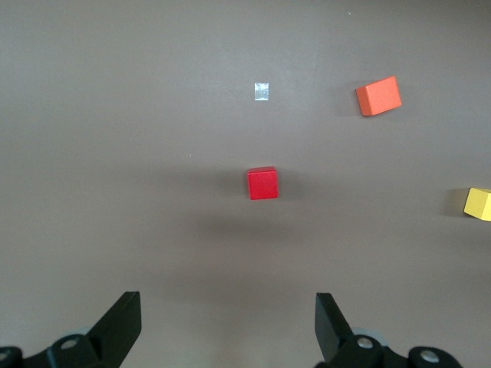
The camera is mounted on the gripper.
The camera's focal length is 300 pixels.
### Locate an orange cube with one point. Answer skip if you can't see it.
(379, 96)

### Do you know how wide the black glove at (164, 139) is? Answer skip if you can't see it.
skip

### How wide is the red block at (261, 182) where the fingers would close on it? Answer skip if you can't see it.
52 mm

